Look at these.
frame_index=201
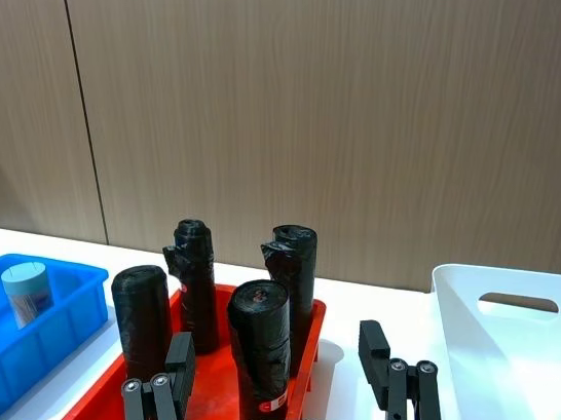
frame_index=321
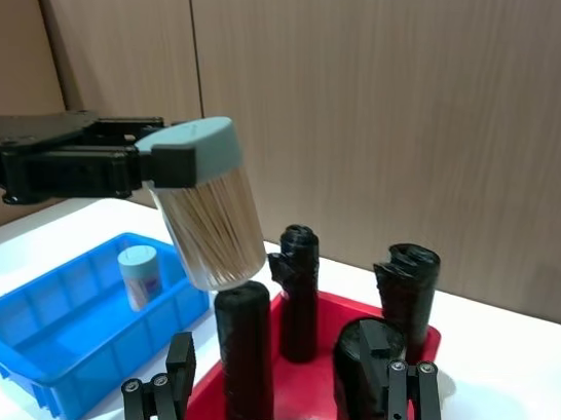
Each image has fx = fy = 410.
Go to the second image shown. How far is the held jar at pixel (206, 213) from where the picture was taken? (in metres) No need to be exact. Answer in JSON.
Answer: {"value_m": 0.20}
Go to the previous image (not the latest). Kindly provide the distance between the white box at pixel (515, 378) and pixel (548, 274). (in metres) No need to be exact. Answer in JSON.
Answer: {"value_m": 0.12}
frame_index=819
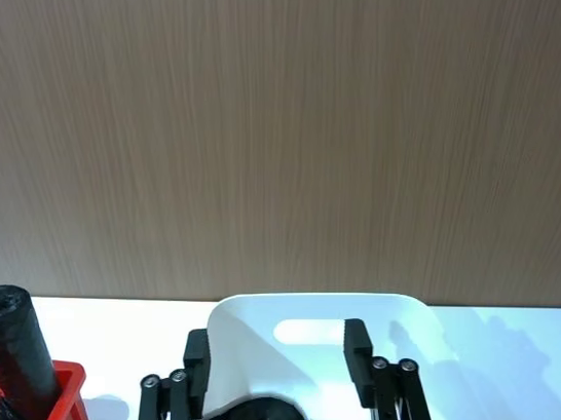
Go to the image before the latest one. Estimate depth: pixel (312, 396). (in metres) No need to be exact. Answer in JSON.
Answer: {"value_m": 0.42}
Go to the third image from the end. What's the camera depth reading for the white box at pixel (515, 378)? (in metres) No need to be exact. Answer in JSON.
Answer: {"value_m": 0.44}
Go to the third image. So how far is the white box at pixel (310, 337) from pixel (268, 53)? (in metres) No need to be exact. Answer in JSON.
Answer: {"value_m": 0.27}
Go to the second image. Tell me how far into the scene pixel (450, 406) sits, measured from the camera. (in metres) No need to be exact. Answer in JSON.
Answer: {"value_m": 0.41}
